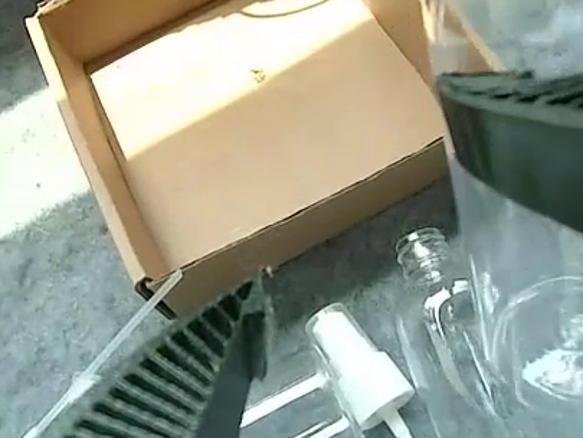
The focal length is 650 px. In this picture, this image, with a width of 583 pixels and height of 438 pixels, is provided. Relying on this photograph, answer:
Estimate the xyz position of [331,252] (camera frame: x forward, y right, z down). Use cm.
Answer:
(26.4, 1.6, 1.4)

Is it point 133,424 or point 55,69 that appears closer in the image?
point 133,424

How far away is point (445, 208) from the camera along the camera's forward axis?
10.42 inches

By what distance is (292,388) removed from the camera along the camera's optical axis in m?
0.244

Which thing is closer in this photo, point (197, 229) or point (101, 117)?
point (197, 229)

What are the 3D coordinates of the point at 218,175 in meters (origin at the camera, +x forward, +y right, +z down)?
(0.288, -0.033, -0.020)

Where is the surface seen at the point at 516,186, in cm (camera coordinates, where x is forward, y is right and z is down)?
(8.1, 2.8, -0.4)

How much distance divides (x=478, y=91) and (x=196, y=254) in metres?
0.198

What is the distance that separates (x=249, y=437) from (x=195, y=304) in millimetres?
53

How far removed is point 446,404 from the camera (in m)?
0.233

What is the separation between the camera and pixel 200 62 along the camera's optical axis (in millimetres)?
316

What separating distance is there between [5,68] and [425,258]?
0.777ft

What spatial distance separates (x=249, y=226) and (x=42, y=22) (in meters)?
0.137

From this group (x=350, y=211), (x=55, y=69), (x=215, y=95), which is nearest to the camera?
(x=350, y=211)

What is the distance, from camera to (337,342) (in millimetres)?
235

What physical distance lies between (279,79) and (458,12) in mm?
217

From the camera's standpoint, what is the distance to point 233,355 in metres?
0.112

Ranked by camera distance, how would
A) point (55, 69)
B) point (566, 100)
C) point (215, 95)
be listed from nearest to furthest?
point (566, 100), point (55, 69), point (215, 95)

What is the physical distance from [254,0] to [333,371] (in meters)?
0.192

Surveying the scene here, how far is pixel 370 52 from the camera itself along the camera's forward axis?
0.303 meters

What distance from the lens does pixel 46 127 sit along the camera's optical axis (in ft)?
1.034

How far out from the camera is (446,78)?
0.312ft

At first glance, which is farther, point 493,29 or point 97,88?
point 97,88
